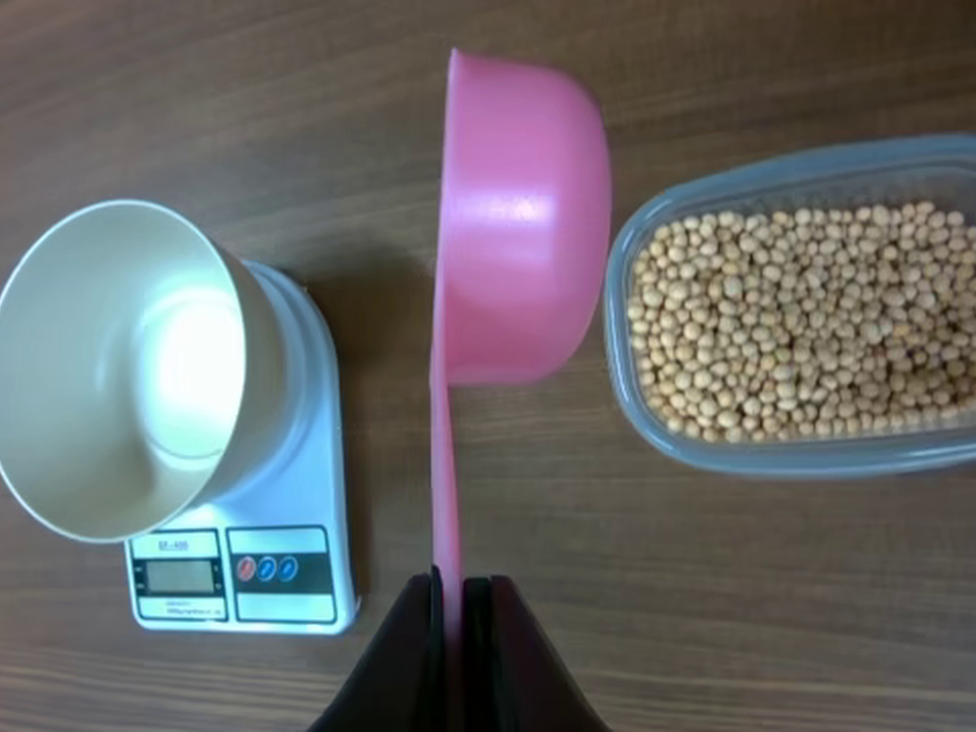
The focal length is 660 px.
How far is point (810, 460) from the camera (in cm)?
24.1
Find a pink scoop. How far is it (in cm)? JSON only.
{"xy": [525, 153], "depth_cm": 10.8}
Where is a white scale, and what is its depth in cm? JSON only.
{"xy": [240, 570], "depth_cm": 37.9}
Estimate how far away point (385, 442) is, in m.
0.376
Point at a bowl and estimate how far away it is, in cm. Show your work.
Position in the image: (964, 171)
Opposite edges: (829, 149), (872, 475)
Span in the image = sqrt((872 - 829)^2 + (475 - 149)^2) = 329 px
Real span: about 12.2 cm
Distance = focal length * real span / span in the image = 660 * 12.2 / 329 = 24.5 cm
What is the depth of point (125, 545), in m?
0.432
